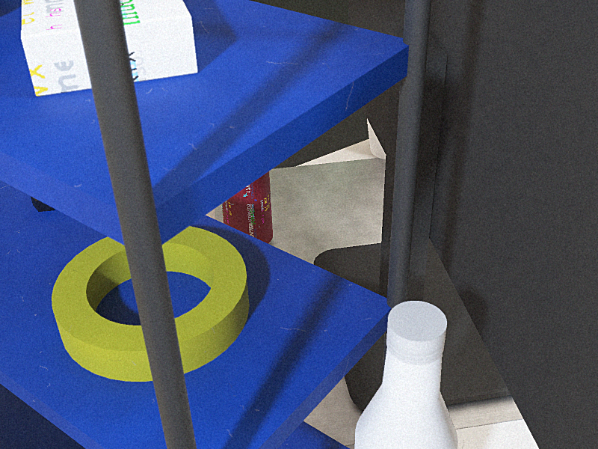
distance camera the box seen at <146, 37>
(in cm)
Around 31.3 centimetres
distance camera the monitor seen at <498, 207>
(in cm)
Around 46.4 centimetres
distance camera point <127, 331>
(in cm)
Around 40.4 centimetres
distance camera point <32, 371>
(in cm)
Around 41.4 centimetres
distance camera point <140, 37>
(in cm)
Around 31.2 centimetres
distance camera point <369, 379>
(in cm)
Around 63.1 centimetres
